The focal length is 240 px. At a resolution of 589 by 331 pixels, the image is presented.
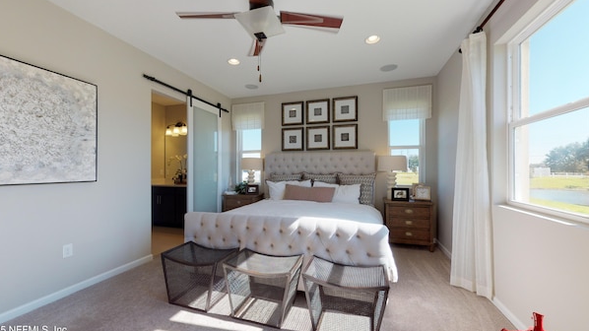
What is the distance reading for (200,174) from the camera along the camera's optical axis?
4.04m

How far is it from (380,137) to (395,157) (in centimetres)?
53

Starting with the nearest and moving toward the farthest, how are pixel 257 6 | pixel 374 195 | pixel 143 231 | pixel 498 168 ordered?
pixel 257 6 → pixel 498 168 → pixel 143 231 → pixel 374 195

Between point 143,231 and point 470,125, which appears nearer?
point 470,125

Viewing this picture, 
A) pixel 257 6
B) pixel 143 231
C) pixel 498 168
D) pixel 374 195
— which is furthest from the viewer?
pixel 374 195

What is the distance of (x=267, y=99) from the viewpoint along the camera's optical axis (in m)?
4.85

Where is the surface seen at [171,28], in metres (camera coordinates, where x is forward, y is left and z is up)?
(2.57, 1.33, 1.48)

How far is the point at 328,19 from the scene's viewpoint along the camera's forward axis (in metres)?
1.81

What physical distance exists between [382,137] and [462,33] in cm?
182

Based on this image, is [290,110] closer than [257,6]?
No

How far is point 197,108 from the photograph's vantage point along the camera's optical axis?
3.99m

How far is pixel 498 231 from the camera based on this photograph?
2055 mm

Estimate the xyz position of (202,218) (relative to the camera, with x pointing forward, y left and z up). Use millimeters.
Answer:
(2362, 926, -530)

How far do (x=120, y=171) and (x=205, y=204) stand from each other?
1.63 m

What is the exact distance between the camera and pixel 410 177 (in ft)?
13.7

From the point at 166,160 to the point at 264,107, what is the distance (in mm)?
2596

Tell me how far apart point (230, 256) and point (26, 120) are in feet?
6.61

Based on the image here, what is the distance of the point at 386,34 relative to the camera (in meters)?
2.74

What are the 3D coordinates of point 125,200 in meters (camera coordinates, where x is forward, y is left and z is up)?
(2.81, 2.03, -0.42)

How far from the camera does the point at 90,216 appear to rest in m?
2.43

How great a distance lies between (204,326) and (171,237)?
108 inches

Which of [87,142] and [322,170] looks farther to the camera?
[322,170]

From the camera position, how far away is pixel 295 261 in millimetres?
1923
